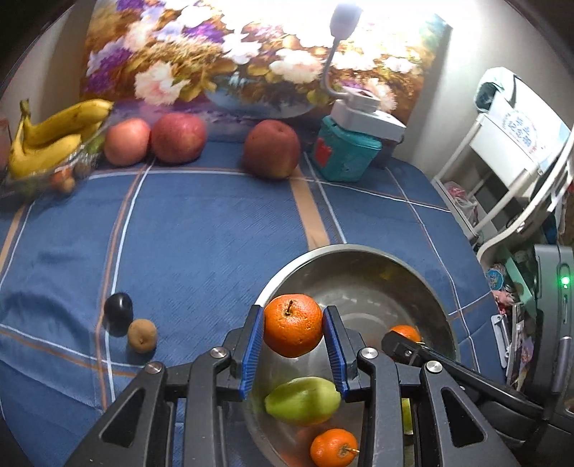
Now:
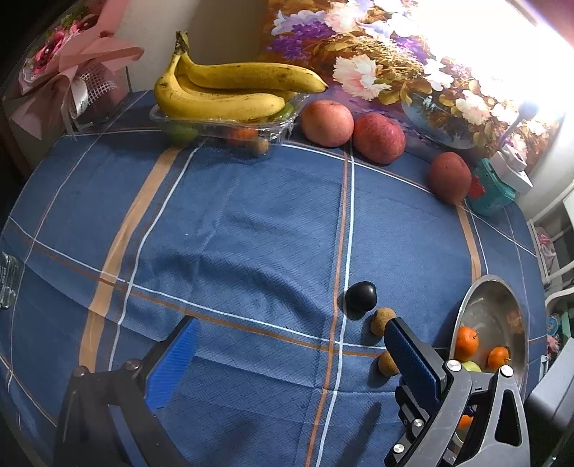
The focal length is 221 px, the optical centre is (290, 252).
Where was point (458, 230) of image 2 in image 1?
[287, 205]
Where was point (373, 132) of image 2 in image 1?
[161, 133]
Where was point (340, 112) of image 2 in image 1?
[129, 128]
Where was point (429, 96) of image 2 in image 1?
[235, 73]
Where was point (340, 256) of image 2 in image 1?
[109, 271]
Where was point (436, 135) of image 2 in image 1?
[256, 111]
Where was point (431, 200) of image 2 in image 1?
[244, 182]
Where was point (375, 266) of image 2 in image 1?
[143, 273]
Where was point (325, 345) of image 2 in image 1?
[94, 363]
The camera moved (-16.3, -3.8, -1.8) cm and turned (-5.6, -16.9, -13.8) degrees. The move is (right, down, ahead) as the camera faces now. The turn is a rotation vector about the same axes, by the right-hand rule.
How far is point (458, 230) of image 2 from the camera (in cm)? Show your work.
Same point in image 1: (287, 205)
Lens distortion: too large to triangulate
Depth ≈ 25.6 cm
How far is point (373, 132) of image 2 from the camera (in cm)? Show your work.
Same point in image 1: (161, 133)
Lens distortion: too large to triangulate
Depth ≈ 24.6 cm
